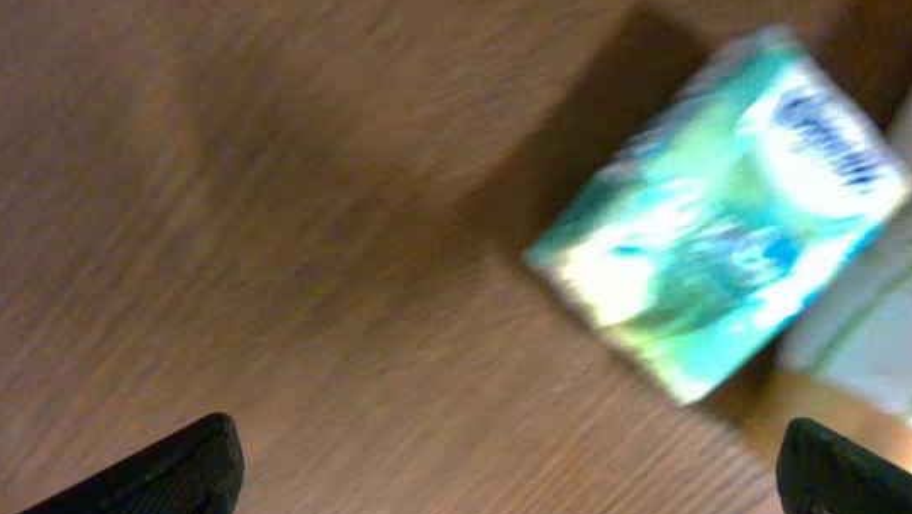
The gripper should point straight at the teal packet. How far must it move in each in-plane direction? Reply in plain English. Jog 5.0 centimeters right and 3.2 centimeters up.
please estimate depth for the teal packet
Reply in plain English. Depth: 11.6 centimeters.
